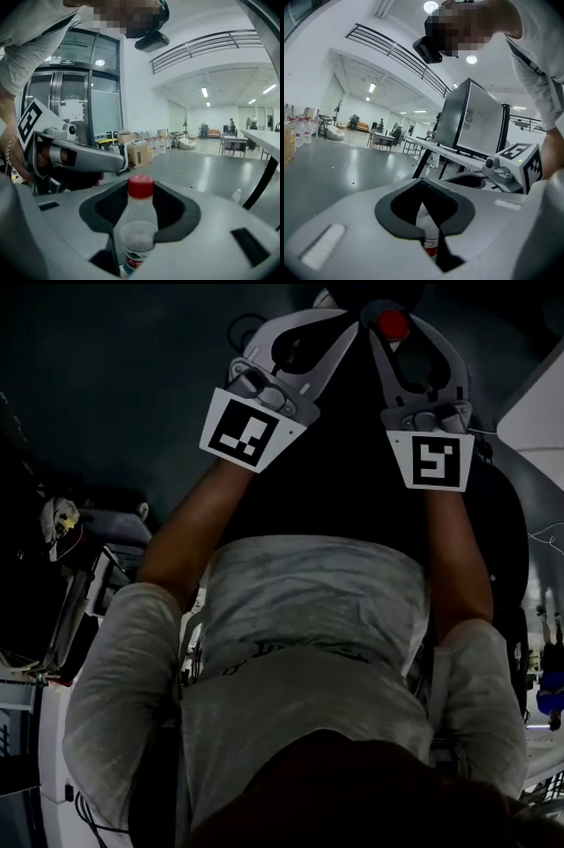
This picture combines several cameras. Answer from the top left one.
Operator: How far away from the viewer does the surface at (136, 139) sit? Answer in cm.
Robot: 200.9
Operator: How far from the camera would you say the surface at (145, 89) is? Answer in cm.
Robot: 275.0
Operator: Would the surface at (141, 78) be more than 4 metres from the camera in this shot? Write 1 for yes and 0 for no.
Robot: 0
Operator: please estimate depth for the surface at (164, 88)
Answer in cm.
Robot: 354.3
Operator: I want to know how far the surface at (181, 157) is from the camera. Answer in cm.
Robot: 203.8
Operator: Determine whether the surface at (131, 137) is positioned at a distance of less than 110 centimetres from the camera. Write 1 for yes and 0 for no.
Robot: 0
